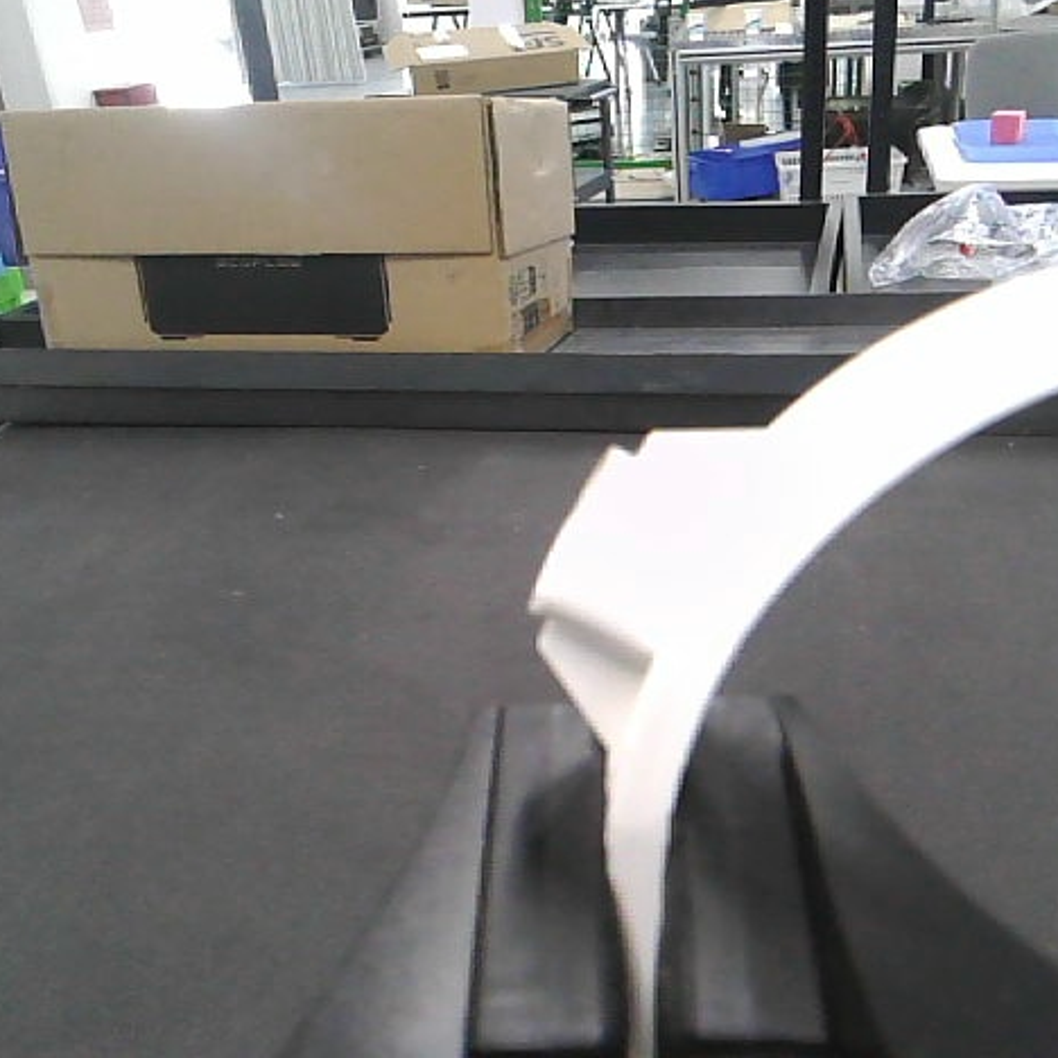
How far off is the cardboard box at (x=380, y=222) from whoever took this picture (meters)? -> approximately 0.986 m
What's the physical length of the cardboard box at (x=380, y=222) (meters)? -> approximately 0.513 m
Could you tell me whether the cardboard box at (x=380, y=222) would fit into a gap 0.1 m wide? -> nope
